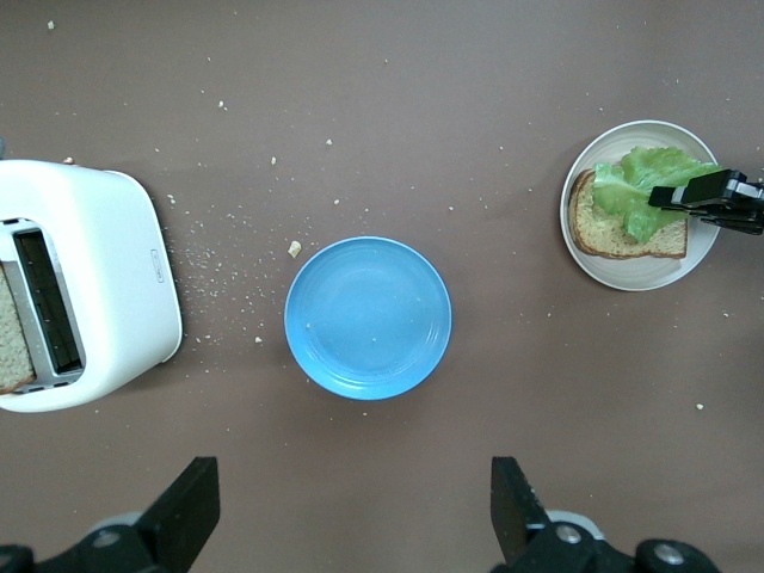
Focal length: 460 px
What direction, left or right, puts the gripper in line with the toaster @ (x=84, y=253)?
For the toaster @ (x=84, y=253), it's left.
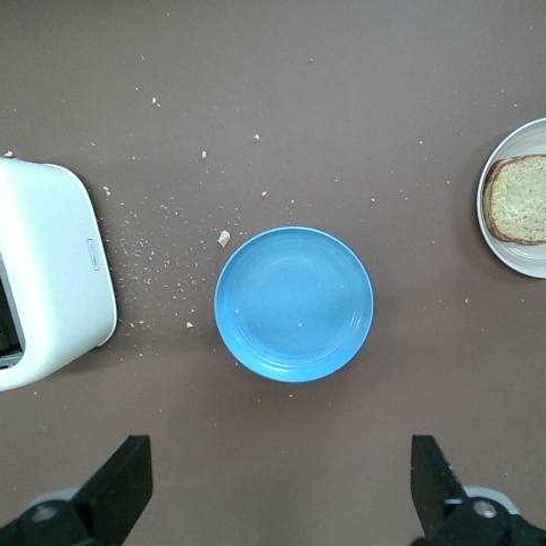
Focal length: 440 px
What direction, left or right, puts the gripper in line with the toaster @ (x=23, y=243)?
For the toaster @ (x=23, y=243), it's left.
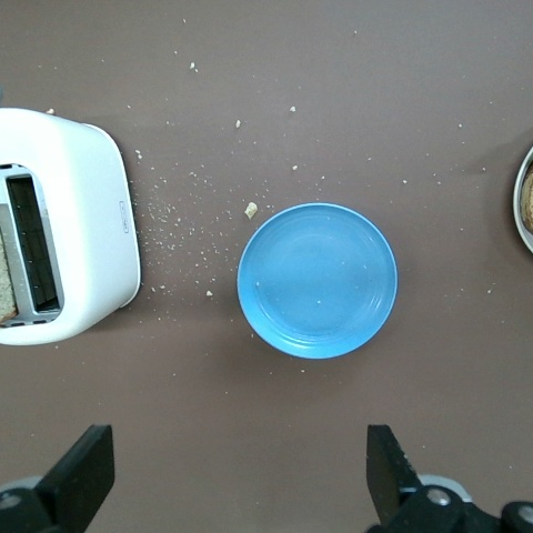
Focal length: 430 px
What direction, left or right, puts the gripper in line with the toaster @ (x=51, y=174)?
For the toaster @ (x=51, y=174), it's left.
